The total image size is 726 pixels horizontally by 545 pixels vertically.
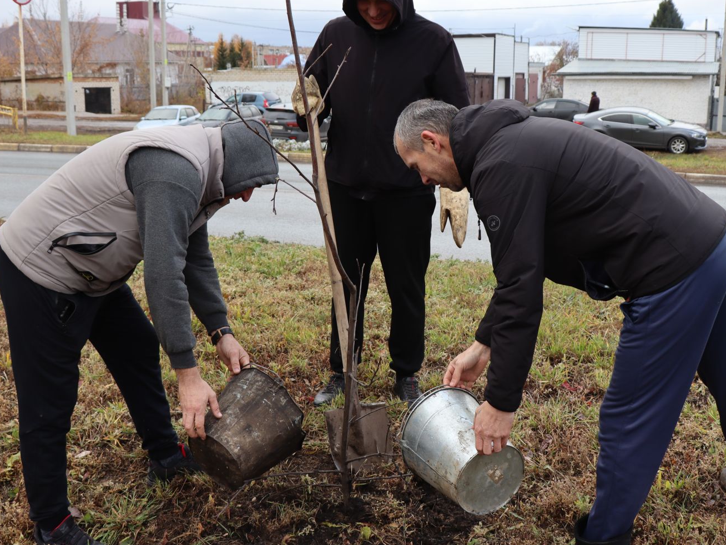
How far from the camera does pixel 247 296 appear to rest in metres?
5.39

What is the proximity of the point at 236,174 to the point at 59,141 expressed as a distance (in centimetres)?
1900

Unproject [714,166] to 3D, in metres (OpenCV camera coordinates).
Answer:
(7.15, -2.16, 15.28)

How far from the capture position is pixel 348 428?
109 inches

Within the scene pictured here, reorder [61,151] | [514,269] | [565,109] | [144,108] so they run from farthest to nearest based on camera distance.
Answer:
[144,108] > [565,109] > [61,151] > [514,269]

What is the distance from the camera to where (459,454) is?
2519 millimetres

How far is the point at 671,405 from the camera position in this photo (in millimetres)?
2236

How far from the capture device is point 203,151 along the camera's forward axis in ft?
7.70

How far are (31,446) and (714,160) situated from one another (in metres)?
17.0

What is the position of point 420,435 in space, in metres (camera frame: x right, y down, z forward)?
(0.20, 0.56, 2.64)

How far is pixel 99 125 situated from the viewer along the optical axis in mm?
28187

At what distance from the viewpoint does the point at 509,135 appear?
2151mm

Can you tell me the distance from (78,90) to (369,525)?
4279cm

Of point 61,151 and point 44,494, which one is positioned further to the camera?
point 61,151

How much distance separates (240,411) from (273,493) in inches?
20.7

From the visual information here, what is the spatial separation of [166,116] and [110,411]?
17744 millimetres

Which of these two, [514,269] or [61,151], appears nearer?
[514,269]

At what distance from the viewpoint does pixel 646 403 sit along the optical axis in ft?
7.30

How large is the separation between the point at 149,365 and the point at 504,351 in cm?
150

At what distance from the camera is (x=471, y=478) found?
8.31 ft

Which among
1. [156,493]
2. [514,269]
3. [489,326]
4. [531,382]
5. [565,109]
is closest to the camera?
[514,269]

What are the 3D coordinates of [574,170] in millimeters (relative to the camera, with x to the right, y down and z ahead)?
(595, -288, 2130)
